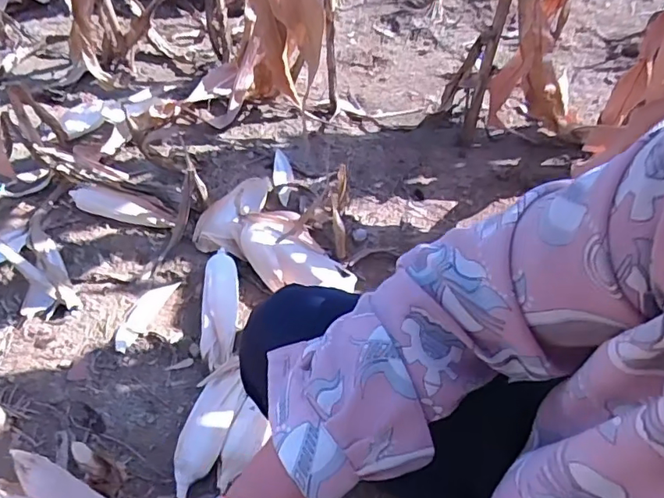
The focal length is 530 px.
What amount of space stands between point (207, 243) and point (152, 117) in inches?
16.02

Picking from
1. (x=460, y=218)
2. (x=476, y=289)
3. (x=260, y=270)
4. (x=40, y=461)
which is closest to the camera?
(x=476, y=289)

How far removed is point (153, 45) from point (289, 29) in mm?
607

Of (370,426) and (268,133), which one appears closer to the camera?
(370,426)

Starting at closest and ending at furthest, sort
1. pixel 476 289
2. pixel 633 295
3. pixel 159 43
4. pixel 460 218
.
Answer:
pixel 633 295, pixel 476 289, pixel 460 218, pixel 159 43

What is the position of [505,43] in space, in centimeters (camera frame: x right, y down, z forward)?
(44.8, -53.6, 144.9)

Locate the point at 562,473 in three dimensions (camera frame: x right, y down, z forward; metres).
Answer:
(0.119, 0.117, 0.292)

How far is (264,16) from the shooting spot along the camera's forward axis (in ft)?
3.276

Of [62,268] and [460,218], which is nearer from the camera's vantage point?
[62,268]

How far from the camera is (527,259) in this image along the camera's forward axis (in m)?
0.320

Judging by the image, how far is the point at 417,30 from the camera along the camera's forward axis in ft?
4.900

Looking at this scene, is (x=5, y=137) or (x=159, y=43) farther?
(x=159, y=43)

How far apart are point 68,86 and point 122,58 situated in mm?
164

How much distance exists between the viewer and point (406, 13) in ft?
4.973

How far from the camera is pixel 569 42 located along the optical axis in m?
1.480

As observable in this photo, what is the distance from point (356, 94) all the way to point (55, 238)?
775mm

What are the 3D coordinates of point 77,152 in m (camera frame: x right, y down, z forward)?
(-0.507, -0.192, 1.017)

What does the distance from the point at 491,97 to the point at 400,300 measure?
3.105 feet

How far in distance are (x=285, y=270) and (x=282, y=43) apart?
44.0 cm

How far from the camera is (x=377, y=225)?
1.084m

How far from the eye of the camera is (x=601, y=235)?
0.273 metres

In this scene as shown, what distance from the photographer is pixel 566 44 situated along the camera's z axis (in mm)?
1470

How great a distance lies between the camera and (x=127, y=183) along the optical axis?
1.066 meters
